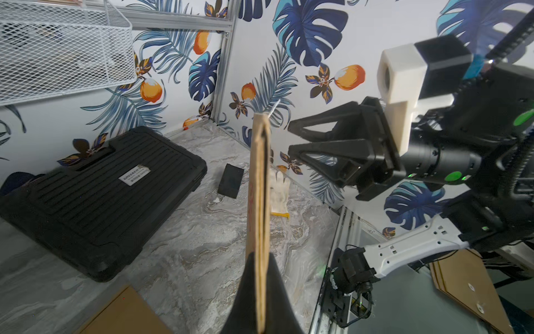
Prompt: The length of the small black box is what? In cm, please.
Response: 11.2 centimetres.

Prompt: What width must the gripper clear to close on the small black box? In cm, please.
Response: 7.0 centimetres.

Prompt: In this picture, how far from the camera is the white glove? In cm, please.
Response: 75.1 centimetres.

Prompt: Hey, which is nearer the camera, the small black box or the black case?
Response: The black case.

